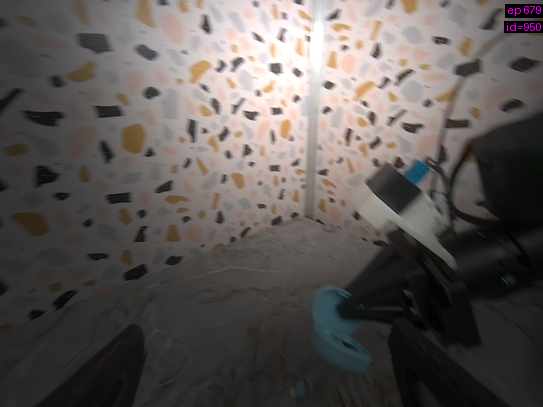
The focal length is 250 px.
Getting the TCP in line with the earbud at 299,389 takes 0.048 meters right and 0.316 meters down.
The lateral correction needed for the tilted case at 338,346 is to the right.
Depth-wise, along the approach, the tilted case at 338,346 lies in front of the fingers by 0.082 meters.
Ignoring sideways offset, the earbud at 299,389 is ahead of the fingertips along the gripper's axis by 0.140 meters.
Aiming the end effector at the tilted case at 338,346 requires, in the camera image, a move down.
